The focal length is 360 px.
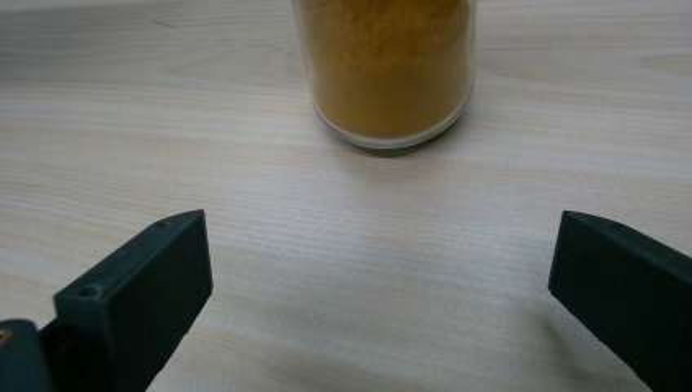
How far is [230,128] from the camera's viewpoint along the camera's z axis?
0.754 ft

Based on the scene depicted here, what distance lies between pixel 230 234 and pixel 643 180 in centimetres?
19.6

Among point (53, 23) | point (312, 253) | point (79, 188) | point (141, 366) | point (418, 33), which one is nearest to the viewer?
point (141, 366)

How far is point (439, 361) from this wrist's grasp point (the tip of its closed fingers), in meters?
0.06

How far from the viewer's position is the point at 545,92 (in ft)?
0.66

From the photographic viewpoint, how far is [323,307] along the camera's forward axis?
0.493 feet

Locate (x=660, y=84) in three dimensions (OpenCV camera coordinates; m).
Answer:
(0.169, -0.060, 0.190)

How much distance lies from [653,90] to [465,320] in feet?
0.54

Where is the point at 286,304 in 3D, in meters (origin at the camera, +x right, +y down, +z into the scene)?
(-0.026, 0.047, 0.154)

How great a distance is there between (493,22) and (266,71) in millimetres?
165

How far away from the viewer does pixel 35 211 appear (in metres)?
0.21

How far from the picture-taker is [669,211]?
0.487ft

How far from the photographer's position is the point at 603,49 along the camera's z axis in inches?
8.40

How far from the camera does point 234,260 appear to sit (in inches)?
6.73

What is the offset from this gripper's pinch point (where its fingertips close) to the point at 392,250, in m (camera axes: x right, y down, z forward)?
(0.012, 0.018, 0.048)

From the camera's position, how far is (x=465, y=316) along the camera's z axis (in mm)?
139

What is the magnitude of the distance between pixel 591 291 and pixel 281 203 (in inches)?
5.52

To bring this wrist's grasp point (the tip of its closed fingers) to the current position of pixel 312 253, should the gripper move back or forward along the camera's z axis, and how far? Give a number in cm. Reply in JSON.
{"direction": "forward", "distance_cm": 5.4}

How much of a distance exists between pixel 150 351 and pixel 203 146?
17.5cm

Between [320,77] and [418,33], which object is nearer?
[418,33]

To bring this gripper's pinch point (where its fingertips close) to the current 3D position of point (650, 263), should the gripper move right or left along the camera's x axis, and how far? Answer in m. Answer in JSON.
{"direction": "right", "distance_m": 0.049}

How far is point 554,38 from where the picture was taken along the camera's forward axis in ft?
0.75

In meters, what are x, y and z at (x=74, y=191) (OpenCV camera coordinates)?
(-0.169, -0.003, 0.220)

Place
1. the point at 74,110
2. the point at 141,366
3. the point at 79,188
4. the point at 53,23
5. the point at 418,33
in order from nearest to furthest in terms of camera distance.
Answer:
the point at 141,366, the point at 418,33, the point at 79,188, the point at 74,110, the point at 53,23

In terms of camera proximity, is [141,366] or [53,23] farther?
[53,23]

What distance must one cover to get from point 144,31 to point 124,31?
0.084 feet

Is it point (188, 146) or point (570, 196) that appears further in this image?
point (188, 146)
